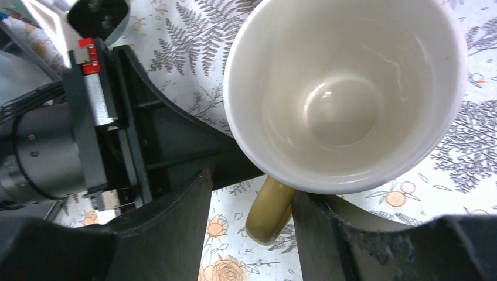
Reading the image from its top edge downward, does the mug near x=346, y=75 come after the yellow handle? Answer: no
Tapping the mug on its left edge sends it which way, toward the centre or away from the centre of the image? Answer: away from the centre
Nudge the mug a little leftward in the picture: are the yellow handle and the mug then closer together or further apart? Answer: closer together
